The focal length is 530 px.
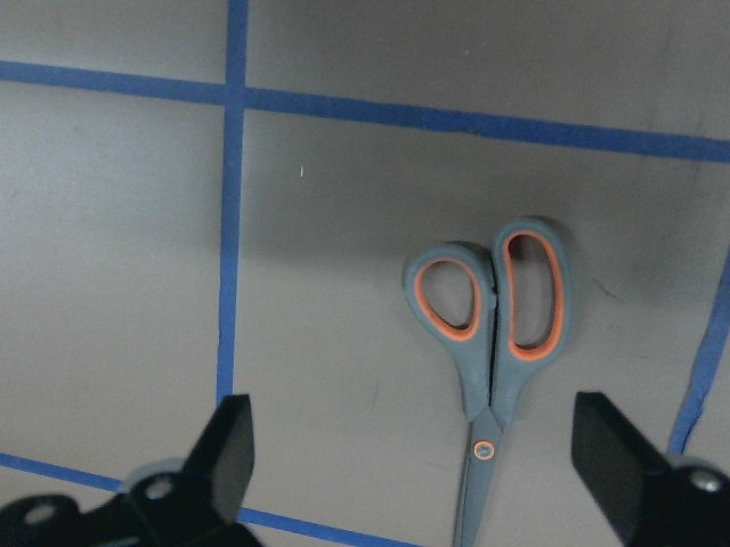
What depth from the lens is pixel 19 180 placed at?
0.934 ft

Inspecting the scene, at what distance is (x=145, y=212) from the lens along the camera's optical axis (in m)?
0.28

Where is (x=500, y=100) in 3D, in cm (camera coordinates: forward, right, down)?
(23.4, 5.5, -7.5)

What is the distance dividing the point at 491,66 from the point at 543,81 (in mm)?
23

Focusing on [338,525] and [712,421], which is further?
[338,525]

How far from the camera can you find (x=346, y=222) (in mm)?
260

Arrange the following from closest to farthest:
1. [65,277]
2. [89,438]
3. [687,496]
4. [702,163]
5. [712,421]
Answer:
[687,496], [702,163], [712,421], [65,277], [89,438]

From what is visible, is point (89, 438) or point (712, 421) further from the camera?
point (89, 438)

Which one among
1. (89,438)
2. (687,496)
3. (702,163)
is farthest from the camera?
(89,438)

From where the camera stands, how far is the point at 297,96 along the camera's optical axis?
24.9 centimetres

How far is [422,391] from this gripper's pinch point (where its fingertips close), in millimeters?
120

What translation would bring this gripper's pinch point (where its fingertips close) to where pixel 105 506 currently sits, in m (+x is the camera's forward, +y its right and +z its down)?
(-0.058, -0.063, 0.006)

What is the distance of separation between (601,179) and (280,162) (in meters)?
0.15

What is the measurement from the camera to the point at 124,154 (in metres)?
0.27

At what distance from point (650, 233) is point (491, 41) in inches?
4.33

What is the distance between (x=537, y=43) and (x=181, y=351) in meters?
0.23

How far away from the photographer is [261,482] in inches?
12.10

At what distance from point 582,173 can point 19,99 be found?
28.1cm

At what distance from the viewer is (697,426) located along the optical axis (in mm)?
255

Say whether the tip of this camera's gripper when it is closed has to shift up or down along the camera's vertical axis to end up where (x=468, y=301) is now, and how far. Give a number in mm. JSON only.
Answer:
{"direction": "up", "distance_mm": 24}

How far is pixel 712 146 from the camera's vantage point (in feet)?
0.74

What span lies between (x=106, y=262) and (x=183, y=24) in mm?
130

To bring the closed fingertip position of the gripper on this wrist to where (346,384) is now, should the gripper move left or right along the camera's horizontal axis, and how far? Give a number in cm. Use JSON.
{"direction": "left", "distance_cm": 2.7}

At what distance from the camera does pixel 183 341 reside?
0.959 feet

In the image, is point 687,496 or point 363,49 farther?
point 363,49

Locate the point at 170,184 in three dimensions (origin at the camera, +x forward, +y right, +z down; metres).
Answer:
(0.271, -0.104, -0.045)

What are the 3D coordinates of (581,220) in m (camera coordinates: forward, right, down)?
(0.241, 0.093, -0.023)
